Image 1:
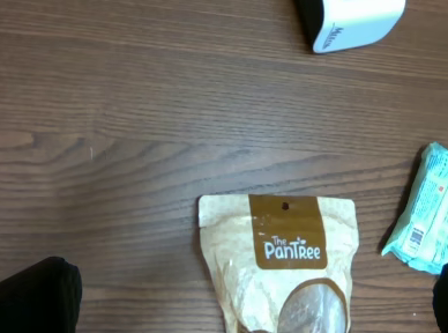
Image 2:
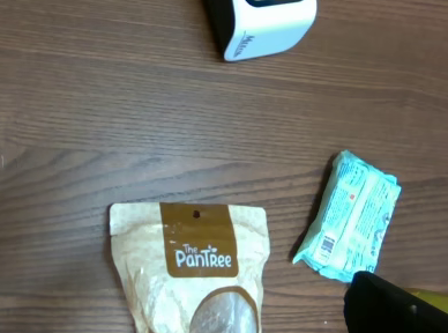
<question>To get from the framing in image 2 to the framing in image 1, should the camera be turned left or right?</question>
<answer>Left</answer>
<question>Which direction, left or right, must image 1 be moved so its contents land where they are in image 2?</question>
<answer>Left</answer>
